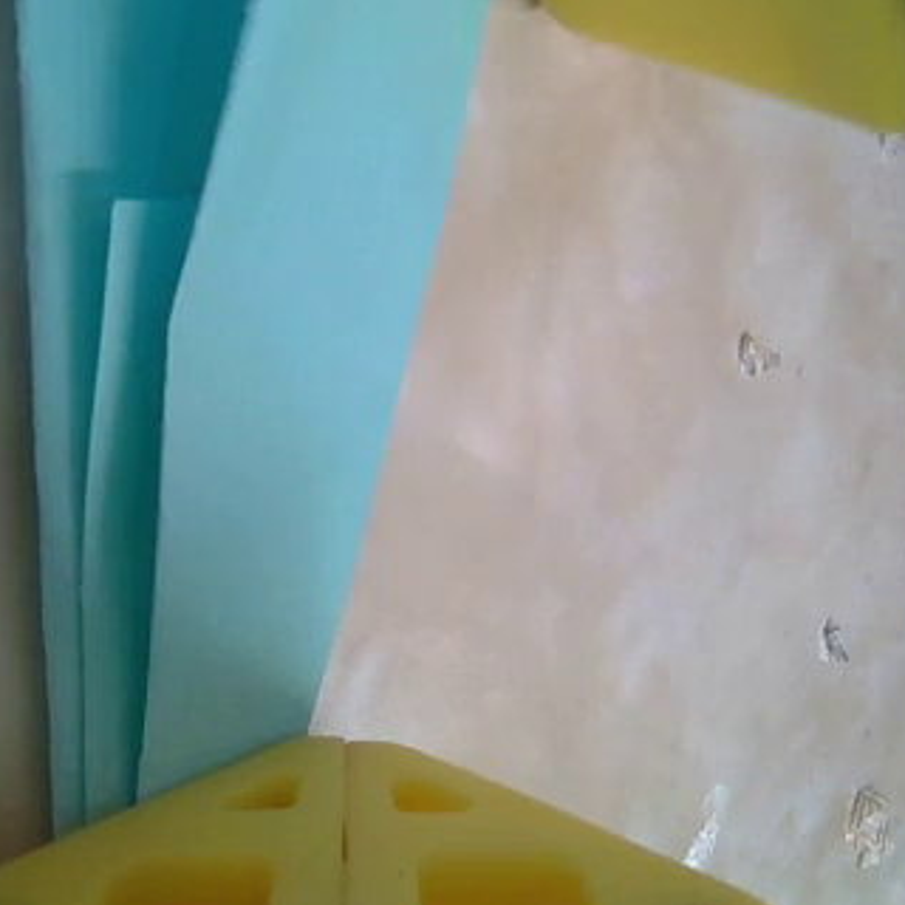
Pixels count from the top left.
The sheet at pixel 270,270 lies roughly 0.046m from the fingertips.
